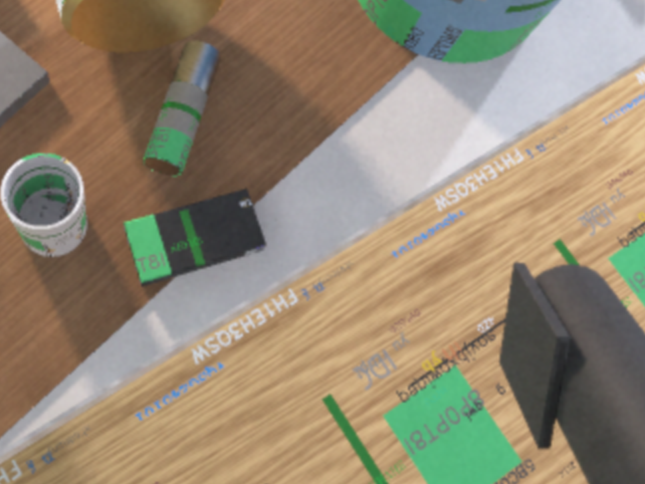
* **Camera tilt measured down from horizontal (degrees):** 70
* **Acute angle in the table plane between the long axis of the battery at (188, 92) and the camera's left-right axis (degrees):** 76
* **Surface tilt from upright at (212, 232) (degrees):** 90
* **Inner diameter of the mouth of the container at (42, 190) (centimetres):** 3.3
